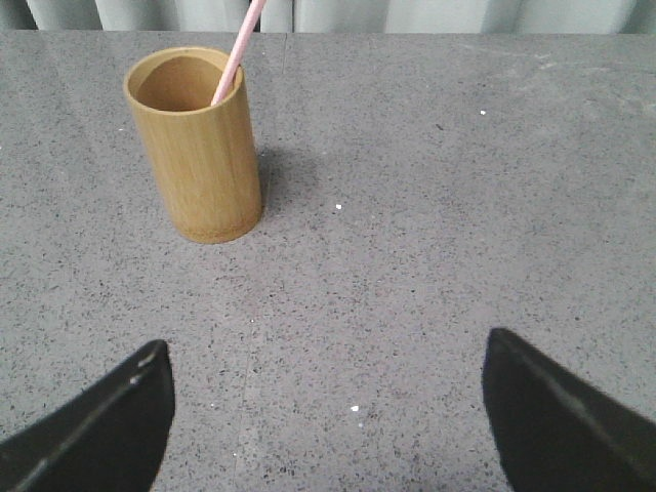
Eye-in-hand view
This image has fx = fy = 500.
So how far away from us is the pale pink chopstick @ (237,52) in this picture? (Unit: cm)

33.6 centimeters.

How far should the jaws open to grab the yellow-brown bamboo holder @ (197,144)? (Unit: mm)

71 millimeters.

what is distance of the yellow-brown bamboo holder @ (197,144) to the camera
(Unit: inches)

12.8 inches.

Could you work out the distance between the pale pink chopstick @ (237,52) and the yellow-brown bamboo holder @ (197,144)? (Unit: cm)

6.7 centimeters.

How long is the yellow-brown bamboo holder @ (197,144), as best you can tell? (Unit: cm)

14.4 centimeters.

